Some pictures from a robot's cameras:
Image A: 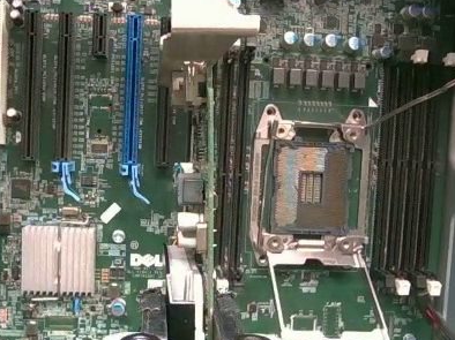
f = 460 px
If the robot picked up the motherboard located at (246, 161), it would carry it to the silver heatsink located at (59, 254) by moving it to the left in the frame.
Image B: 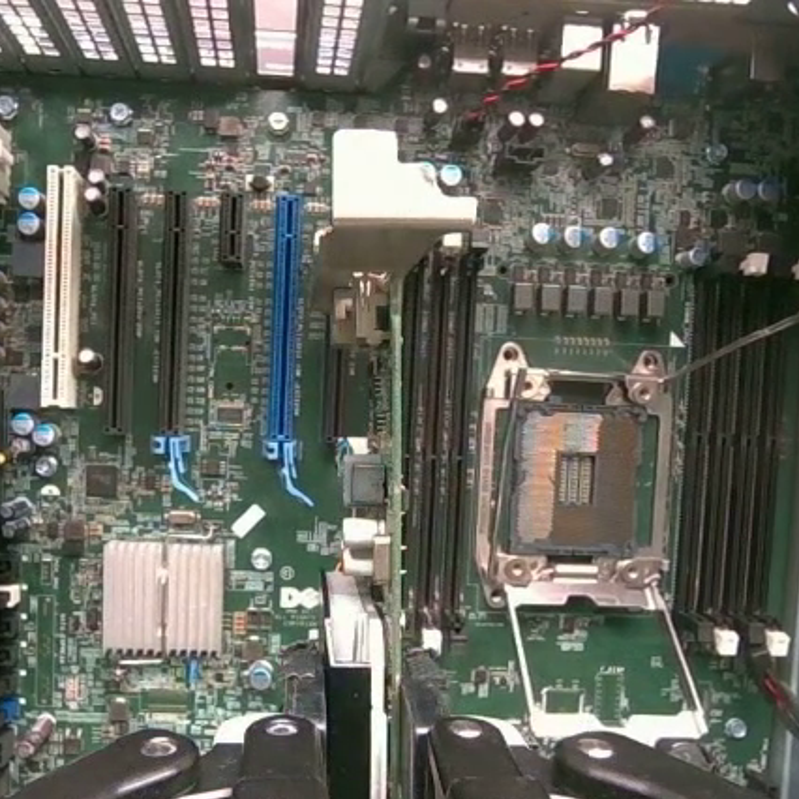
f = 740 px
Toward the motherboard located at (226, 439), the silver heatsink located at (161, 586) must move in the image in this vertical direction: up.
